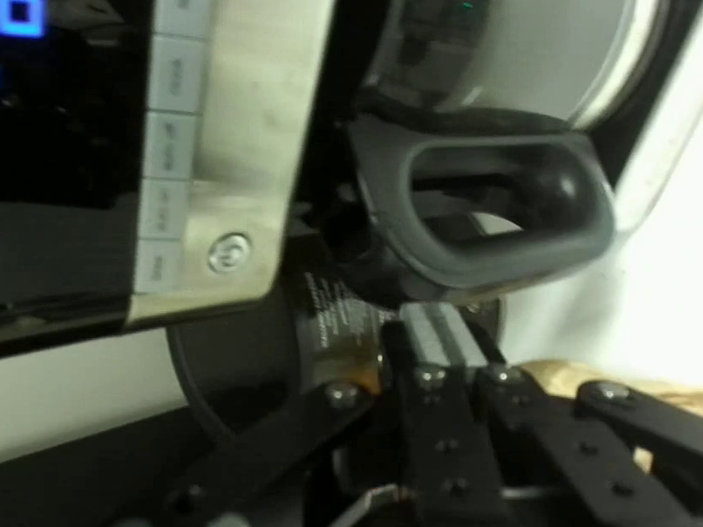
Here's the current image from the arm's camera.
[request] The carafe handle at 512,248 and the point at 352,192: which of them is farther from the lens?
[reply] carafe handle at 512,248
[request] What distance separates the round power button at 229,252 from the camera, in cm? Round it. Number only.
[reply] 18
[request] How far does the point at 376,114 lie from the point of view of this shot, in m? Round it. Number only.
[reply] 0.22
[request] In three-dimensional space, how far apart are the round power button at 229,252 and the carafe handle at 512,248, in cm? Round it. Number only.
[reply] 11
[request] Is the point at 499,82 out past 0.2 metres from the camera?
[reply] yes
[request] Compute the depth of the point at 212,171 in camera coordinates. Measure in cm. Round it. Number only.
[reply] 16
